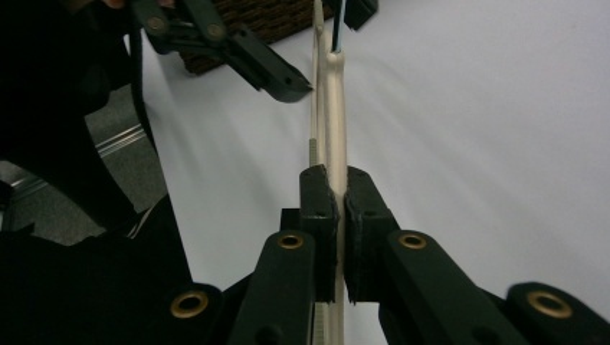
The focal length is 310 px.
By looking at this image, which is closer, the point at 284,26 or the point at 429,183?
the point at 429,183

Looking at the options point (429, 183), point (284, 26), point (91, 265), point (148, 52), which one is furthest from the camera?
point (148, 52)

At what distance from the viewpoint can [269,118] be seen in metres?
0.296

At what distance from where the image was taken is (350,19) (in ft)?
0.536

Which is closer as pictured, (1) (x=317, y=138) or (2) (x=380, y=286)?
(2) (x=380, y=286)

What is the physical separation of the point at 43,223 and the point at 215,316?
1472mm

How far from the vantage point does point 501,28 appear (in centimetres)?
31.1

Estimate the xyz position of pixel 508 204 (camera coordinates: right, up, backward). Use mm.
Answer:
(137, -22, -208)

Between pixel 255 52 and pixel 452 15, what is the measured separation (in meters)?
0.301

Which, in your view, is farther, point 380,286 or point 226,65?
point 226,65

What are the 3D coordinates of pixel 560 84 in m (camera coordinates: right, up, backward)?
(0.212, 0.073, -0.257)

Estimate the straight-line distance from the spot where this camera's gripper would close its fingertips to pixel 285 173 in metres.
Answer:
0.147

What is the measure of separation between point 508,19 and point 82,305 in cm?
47.9

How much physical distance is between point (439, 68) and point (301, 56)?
0.467 feet

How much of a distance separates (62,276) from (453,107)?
0.370 m

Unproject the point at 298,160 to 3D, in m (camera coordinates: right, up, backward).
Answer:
(-0.005, 0.010, -0.262)

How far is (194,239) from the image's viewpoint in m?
0.237

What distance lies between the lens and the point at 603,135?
0.734ft

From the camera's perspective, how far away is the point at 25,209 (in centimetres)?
121.6

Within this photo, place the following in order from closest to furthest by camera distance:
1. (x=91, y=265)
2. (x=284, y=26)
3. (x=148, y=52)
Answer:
1. (x=91, y=265)
2. (x=284, y=26)
3. (x=148, y=52)

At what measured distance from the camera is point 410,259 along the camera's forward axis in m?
0.065

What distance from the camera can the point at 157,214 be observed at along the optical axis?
358 millimetres

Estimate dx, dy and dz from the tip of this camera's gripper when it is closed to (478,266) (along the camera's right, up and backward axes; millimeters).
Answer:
(98, -51, -78)

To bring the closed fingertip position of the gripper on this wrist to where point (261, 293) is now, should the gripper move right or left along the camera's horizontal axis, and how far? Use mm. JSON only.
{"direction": "left", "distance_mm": 17}

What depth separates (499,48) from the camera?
0.294 meters

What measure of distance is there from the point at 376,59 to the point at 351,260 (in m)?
0.280

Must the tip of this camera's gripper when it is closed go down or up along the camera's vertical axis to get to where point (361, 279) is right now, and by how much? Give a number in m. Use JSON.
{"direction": "down", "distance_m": 0.021}
